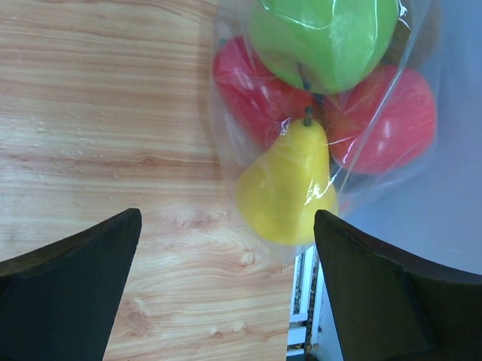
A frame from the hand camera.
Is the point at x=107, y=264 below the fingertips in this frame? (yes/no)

Yes.

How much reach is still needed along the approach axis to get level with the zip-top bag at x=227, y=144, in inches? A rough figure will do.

Something like 4 in.

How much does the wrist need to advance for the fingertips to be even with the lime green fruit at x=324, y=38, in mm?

Roughly 56 mm.

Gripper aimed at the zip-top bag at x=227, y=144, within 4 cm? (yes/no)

no

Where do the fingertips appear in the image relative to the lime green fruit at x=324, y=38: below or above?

In the image, the fingertips are below the lime green fruit at x=324, y=38.

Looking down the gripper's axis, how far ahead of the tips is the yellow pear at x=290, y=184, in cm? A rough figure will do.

Looks like 4 cm.

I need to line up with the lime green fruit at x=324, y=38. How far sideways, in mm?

46 mm to the right.

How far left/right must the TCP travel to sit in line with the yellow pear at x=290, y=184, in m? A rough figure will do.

Close to 0.04 m to the right.

